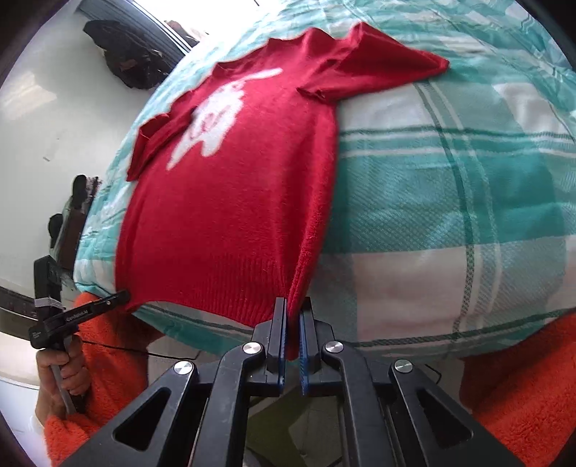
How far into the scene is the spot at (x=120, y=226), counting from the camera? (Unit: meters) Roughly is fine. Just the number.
0.31

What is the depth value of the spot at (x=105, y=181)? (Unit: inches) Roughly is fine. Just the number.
25

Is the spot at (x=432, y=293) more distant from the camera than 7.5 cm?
Yep

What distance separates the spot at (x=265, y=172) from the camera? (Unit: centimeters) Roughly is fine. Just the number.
17

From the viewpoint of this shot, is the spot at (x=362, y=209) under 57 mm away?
Nope

